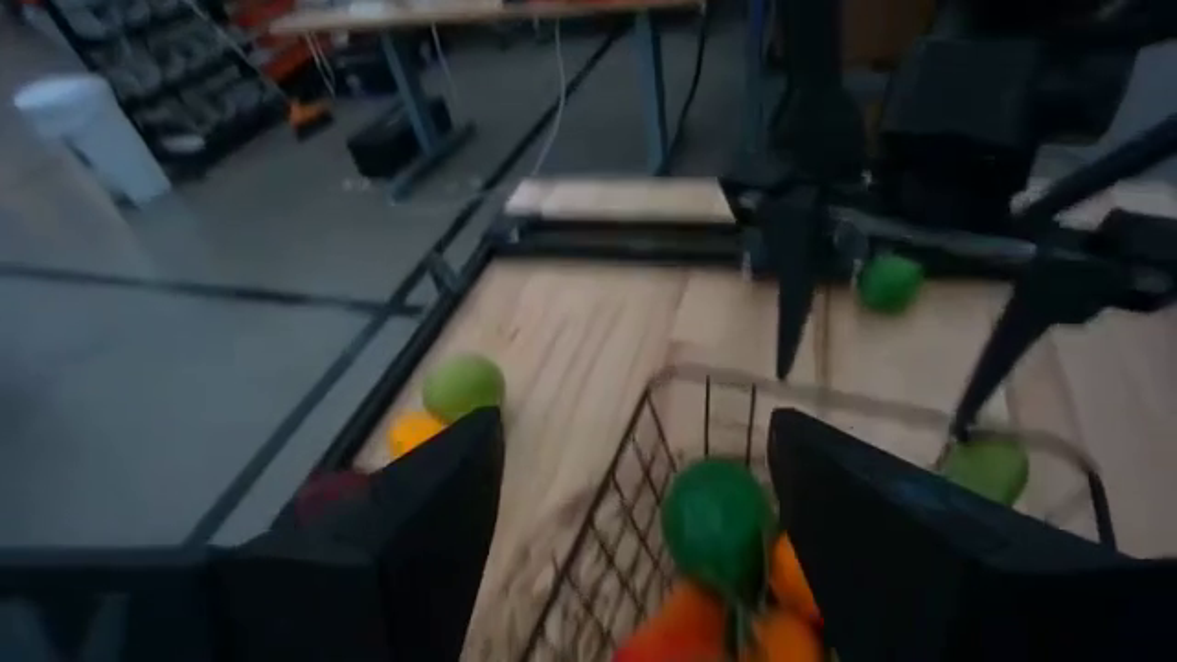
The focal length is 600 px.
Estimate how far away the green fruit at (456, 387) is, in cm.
49.6
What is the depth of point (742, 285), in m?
0.62
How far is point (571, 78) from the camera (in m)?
3.60
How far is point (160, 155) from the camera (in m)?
3.46
